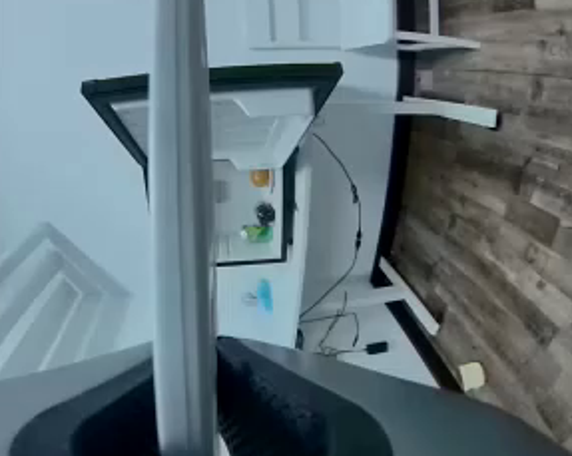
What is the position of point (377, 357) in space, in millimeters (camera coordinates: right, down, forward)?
(433, 591, 1371)

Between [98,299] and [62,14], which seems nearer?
[62,14]

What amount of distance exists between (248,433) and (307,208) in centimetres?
84.2

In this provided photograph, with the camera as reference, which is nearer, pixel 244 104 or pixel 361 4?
pixel 244 104

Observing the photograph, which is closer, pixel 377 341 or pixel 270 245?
pixel 270 245

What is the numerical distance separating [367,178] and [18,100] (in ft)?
6.025

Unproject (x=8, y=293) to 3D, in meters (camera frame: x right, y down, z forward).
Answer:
(-1.280, 0.361, 1.036)

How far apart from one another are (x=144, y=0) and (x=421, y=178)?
154.6cm

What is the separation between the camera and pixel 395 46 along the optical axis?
1.300m

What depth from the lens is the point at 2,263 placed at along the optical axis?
3.116 feet

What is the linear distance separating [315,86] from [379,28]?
656 millimetres

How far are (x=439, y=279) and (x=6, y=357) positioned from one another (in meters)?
2.018

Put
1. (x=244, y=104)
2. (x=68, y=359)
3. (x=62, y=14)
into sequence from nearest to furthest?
(x=244, y=104), (x=62, y=14), (x=68, y=359)

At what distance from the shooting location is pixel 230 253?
1.065 metres

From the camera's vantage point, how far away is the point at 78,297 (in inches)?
61.43

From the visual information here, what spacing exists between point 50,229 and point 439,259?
2.008 metres

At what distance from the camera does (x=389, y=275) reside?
5.559 ft

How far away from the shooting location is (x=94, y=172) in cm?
126.6

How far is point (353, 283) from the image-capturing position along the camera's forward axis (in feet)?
5.994

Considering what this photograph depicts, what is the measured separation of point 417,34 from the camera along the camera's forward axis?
2.991 ft

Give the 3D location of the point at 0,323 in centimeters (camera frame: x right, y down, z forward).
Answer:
(-119.0, 46.5, 91.1)

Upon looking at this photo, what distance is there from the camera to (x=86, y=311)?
1489 millimetres

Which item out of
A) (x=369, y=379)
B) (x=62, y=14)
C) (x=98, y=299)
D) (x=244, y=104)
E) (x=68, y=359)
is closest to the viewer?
(x=369, y=379)
